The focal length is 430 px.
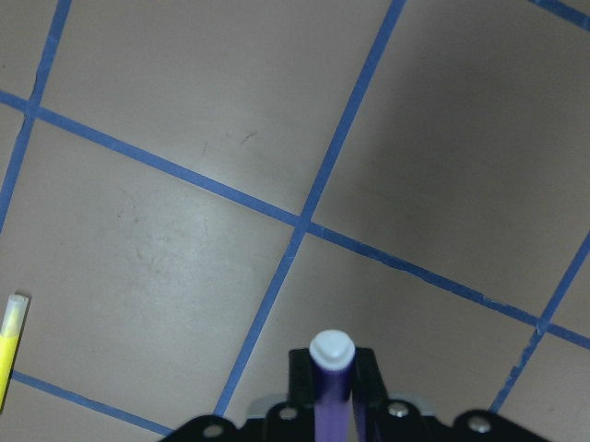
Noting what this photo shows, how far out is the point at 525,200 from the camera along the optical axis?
36.9cm

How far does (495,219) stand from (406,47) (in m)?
0.165

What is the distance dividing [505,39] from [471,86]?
4.4 centimetres

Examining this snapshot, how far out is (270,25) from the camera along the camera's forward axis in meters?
0.339

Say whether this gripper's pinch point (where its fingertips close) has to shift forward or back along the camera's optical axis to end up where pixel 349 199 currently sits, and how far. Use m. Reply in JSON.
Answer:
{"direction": "forward", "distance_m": 0.208}

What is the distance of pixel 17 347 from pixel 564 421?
525 millimetres

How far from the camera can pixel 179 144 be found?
1.171 feet

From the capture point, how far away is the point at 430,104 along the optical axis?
35.2 centimetres

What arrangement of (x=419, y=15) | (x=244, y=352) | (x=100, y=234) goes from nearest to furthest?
(x=419, y=15) < (x=100, y=234) < (x=244, y=352)

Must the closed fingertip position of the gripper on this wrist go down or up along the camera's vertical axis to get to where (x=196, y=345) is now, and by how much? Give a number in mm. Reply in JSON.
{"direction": "down", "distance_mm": 56}

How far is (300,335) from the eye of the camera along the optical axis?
393mm

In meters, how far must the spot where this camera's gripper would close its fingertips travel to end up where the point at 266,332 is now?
0.239

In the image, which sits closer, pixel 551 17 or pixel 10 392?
pixel 551 17

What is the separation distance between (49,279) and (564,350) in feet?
1.562

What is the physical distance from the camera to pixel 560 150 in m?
0.361

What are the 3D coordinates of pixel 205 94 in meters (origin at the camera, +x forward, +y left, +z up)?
(0.349, 0.075, 0.105)

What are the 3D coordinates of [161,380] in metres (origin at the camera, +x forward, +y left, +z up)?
(0.401, 0.127, -0.148)

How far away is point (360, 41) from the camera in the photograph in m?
0.342

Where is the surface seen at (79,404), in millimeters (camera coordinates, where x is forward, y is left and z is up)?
(405, 207, -173)

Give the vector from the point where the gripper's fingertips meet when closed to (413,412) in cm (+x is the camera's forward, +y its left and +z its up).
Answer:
(-4.9, -1.8, 0.8)

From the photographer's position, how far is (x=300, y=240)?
37.5cm

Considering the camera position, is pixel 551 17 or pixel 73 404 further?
pixel 73 404

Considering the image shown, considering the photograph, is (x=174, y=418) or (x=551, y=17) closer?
(x=551, y=17)

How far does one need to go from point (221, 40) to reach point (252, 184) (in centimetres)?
11.7

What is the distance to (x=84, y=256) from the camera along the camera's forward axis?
14.80 inches

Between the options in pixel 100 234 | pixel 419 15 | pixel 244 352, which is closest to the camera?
pixel 419 15

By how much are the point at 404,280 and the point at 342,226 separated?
0.245 feet
